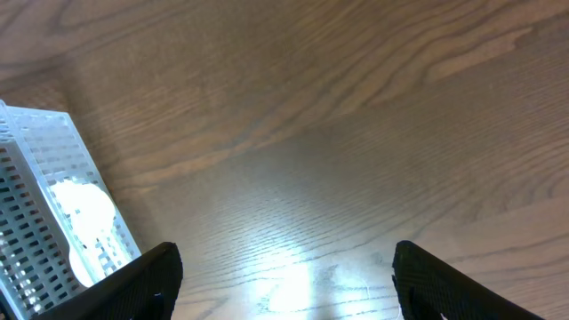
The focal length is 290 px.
more distant: point (214,297) or point (396,270): Point (214,297).
point (388,182) z-depth: 357 mm.
point (237,238) distance from viewpoint: 390 mm.
range to point (123,16): 365 mm.
point (18,75) distance to camera: 393 mm.
d(point (18,75), point (396,270)): 522 mm.
